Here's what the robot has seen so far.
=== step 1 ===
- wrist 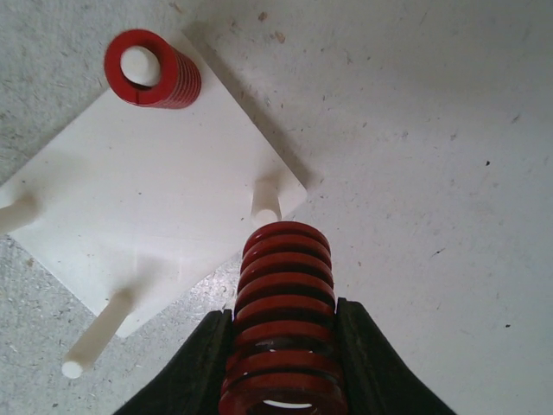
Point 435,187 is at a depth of 22 cm.
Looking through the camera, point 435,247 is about 23 cm away.
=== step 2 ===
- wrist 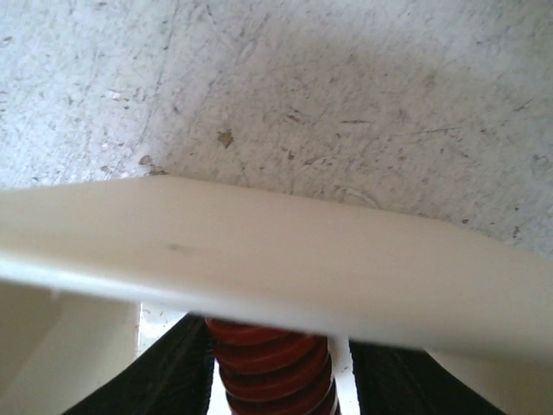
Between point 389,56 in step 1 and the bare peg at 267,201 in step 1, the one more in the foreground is the bare peg at 267,201 in step 1.
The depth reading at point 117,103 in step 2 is 9 cm.
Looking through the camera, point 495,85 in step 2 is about 9 cm away.
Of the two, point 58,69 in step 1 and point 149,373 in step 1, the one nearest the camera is point 58,69 in step 1.
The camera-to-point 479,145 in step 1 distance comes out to 22 cm.
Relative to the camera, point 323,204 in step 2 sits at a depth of 9 cm.
